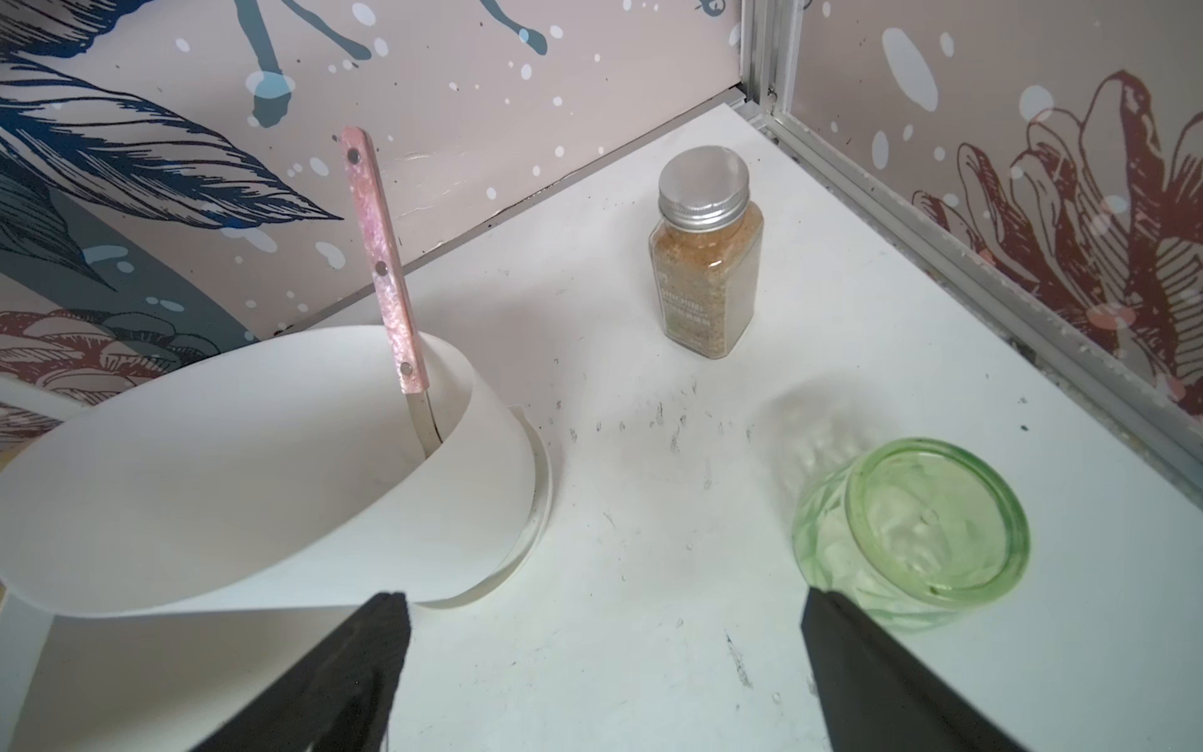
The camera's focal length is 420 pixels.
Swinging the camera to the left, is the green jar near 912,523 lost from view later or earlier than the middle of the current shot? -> earlier
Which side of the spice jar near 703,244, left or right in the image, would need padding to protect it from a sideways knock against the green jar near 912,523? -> right
